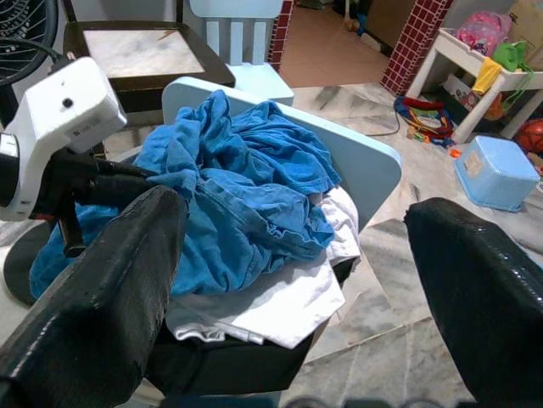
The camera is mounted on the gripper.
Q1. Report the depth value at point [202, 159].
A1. 35.3 centimeters.

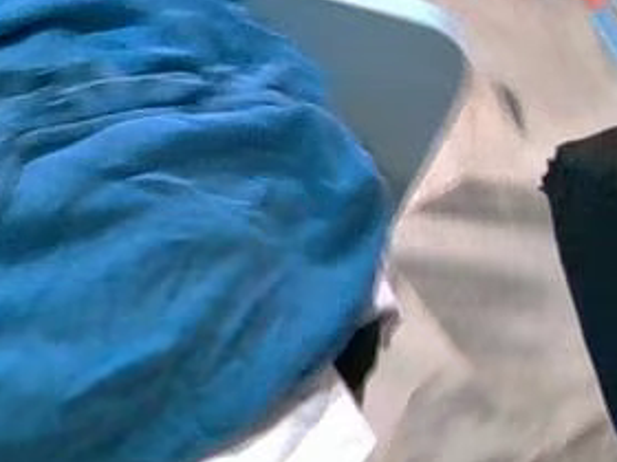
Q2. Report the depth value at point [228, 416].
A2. 31.6 centimeters.

